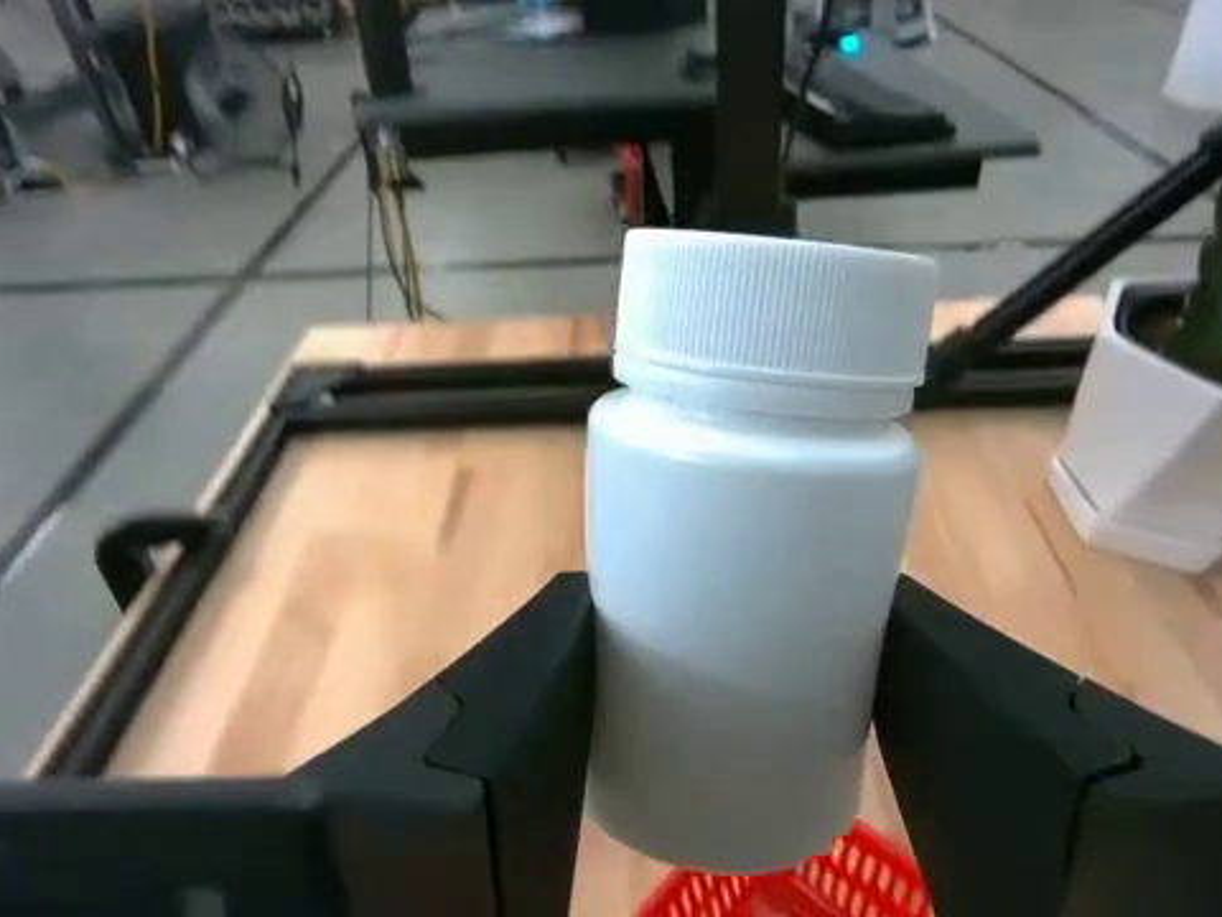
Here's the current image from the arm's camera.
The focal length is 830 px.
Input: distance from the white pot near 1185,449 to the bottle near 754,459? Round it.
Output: Around 18 in.
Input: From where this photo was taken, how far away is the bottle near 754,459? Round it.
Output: Depth: 3 in.
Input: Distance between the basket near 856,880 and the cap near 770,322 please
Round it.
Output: Just about 13 in.
